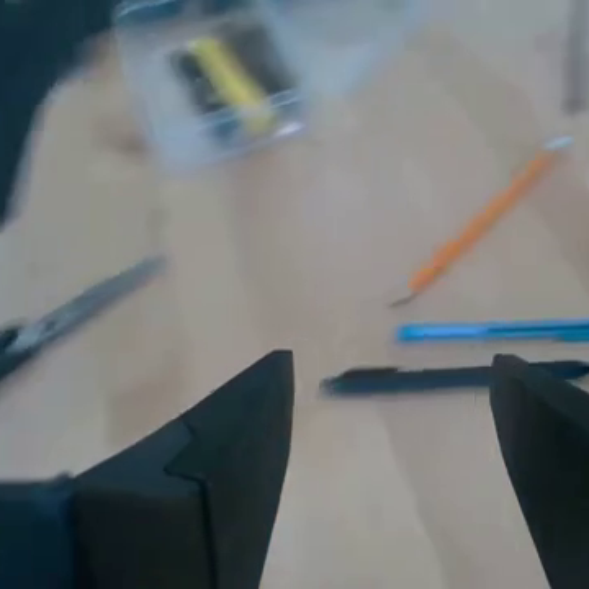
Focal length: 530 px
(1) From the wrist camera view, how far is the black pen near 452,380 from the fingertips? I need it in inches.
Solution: It measures 7.1 inches.
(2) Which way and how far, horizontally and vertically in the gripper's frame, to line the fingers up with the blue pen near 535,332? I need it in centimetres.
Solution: Go 9.3 centimetres to the right and 6.8 centimetres down.
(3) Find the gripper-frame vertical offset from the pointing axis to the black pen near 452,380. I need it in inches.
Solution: Go 3.4 inches down.
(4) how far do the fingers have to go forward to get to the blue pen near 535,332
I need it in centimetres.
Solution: 17.3 centimetres forward.
